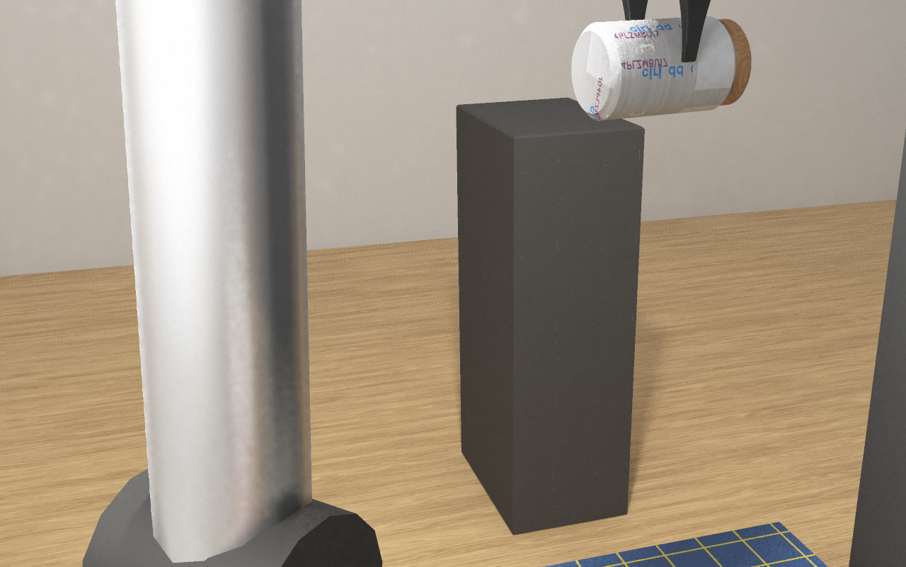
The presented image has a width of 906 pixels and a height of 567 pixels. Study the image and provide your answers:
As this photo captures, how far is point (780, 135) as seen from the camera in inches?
157.75

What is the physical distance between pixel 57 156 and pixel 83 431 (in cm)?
134.4

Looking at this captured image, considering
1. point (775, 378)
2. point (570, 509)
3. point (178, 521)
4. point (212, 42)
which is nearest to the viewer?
point (212, 42)

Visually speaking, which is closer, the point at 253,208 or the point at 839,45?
the point at 253,208

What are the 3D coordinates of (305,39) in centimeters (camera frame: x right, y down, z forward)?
(-50.0, -82.5, 346.9)

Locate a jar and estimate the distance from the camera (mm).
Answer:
(655, 69), 798 mm

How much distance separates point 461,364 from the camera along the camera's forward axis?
218.4 centimetres

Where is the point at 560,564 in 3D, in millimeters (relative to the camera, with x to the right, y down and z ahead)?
(82, 214, 783)

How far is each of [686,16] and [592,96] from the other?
0.093 meters

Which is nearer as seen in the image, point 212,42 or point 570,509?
point 212,42

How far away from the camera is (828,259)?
3.511 metres

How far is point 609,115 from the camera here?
2.666 feet

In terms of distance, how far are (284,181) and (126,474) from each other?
1960 millimetres

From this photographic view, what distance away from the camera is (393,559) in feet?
6.215

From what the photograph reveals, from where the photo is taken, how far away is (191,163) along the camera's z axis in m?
0.387

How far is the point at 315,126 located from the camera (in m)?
3.571

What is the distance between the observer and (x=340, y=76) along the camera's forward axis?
353.6 centimetres

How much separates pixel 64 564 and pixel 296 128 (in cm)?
172.5
